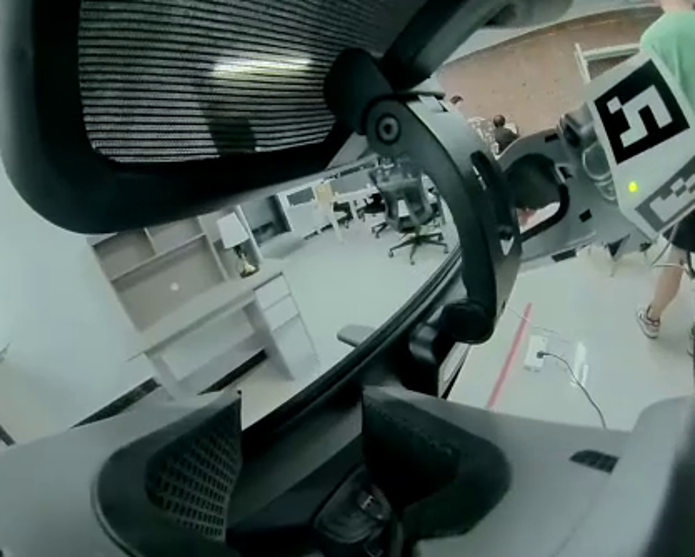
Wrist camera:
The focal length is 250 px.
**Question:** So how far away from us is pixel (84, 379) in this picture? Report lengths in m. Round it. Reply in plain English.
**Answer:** 0.9m, roughly.

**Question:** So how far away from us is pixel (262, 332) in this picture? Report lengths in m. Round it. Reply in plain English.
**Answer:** 1.5m, roughly.

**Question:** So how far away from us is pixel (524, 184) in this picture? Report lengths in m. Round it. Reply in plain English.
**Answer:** 0.2m, roughly.

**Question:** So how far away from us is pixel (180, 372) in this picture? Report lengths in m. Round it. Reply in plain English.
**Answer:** 1.3m, roughly.

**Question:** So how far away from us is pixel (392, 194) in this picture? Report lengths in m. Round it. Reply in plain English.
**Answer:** 2.4m, roughly.

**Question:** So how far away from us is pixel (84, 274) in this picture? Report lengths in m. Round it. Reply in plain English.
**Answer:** 0.9m, roughly.

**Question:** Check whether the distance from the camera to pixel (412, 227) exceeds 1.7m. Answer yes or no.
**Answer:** yes

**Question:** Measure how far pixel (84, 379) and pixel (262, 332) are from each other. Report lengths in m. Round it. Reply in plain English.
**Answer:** 1.2m

